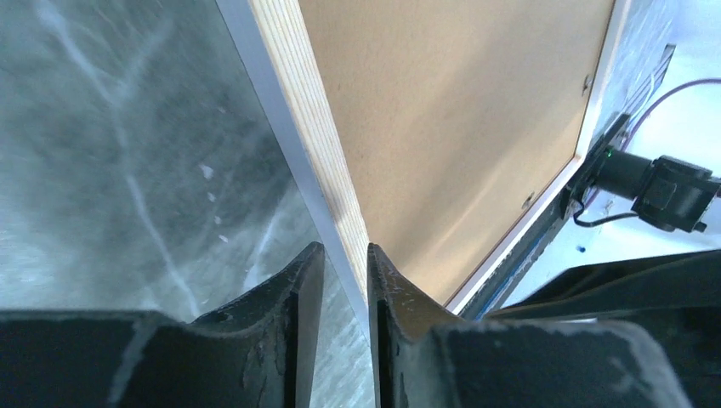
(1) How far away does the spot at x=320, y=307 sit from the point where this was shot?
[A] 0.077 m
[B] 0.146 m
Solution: B
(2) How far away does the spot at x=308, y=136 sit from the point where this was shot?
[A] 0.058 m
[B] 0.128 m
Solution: B
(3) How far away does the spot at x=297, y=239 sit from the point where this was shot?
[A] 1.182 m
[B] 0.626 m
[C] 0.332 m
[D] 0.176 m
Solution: D
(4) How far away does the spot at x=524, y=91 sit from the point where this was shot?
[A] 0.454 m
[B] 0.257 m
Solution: B
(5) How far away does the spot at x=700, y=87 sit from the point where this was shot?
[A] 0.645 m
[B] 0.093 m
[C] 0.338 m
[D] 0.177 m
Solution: A
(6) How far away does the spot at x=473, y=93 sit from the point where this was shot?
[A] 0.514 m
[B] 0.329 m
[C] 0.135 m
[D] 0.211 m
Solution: D
